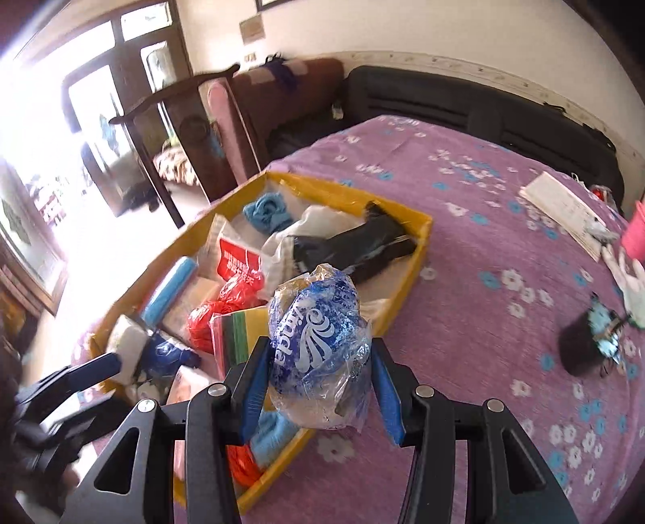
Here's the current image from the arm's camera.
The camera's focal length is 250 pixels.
- Compute the depth of the surface at (131, 255) in camera coordinates.
A: 112 centimetres
B: 77 centimetres
C: 161 centimetres
- C
- Given the surface at (139, 197) and the surface at (335, 69), return the one closer to the camera.
A: the surface at (335, 69)
B: the surface at (139, 197)
- A
- Tell me how far into the scene the surface at (449, 393) sits, measured from the camera.
A: 29 centimetres
B: 55 centimetres
C: 16 centimetres
D: 9 centimetres
- C
